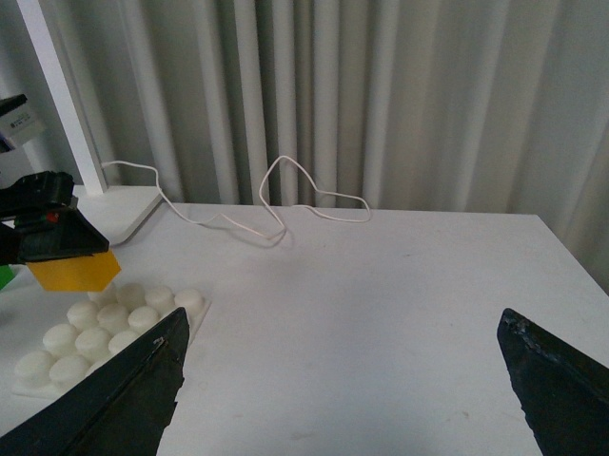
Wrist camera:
**Question:** In this photo, does the grey curtain at pixel column 381, row 96 lie less than 20 centimetres from the point the shot was taken from?
**Answer:** no

**Question:** From the camera's viewpoint, is the block at pixel column 75, row 271 closer in than the point at column 280, row 328?
**Answer:** yes

**Question:** Could you work out the distance between the grey curtain at pixel column 381, row 96 and the block at pixel column 75, row 271? Reply in plain English.
**Answer:** Around 42.4 centimetres, point to point.

**Question:** distance from the point at column 270, row 434 to the point at column 256, row 411? Reply in plain English.
**Answer:** Approximately 2.2 centimetres.

**Question:** Tell me how far into the scene the point at column 256, row 411 sits, measured from the camera. Reply in plain English.
**Answer:** Around 29.4 centimetres.

**Question:** Depth reading at the point at column 90, row 188? Reply in plain English.
**Answer:** Somewhere near 59.3 centimetres.

**Question:** How far off is the point at column 270, row 434 from whoever took this picture? Reply in plain English.
**Answer:** It's roughly 27.8 centimetres from the lens.

